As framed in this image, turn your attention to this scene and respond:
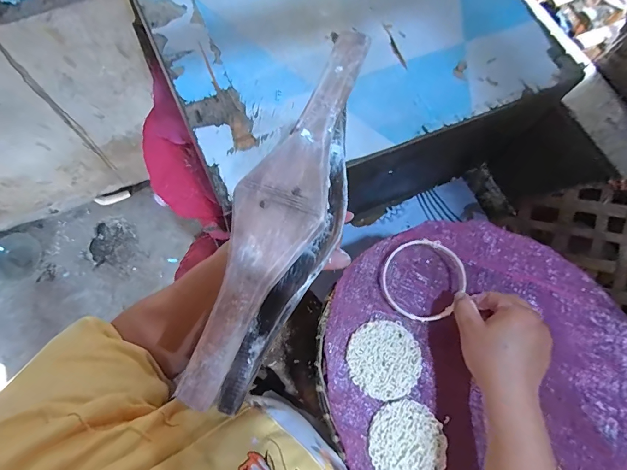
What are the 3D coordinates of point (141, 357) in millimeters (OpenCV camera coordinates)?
(-157, 111, 312)

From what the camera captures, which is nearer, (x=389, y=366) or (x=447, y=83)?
(x=389, y=366)

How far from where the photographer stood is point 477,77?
0.50 meters

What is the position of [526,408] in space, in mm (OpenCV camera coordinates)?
(170, 140, 309)

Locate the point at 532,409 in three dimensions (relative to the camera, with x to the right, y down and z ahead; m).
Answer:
(0.174, 0.141, 0.308)

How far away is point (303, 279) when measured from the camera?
0.24m

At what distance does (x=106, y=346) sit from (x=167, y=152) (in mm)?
461

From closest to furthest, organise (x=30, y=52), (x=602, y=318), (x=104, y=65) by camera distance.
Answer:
(x=602, y=318) < (x=30, y=52) < (x=104, y=65)

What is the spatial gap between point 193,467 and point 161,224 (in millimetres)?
1335

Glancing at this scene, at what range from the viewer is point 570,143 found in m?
0.68

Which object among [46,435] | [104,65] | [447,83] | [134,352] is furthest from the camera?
[104,65]

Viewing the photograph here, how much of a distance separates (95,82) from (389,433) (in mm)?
1056

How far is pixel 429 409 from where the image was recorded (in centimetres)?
39.1

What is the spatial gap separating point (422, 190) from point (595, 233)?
25.8 cm

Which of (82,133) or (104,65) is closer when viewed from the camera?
(104,65)

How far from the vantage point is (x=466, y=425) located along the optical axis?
39.2 cm

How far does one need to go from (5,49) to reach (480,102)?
943mm

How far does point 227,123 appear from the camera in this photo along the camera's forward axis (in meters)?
0.43

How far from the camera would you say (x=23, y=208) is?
1.23 meters

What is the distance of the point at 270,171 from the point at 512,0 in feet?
1.78

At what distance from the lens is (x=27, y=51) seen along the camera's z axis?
2.459ft

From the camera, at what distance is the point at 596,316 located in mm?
447

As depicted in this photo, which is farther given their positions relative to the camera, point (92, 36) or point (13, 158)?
point (13, 158)
